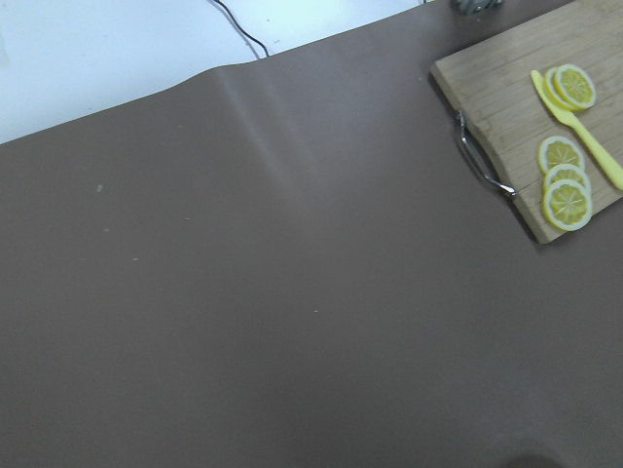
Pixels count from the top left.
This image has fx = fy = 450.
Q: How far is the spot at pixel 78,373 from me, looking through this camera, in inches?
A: Looks like 16.0 in.
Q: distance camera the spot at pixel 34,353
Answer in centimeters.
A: It's about 40.5 cm away.
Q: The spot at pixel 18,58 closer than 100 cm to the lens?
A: yes
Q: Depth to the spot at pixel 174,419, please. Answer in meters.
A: Depth: 0.412 m.
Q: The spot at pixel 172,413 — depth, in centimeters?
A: Roughly 41.3 cm from the viewpoint.
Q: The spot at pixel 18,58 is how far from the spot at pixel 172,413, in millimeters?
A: ~451 mm
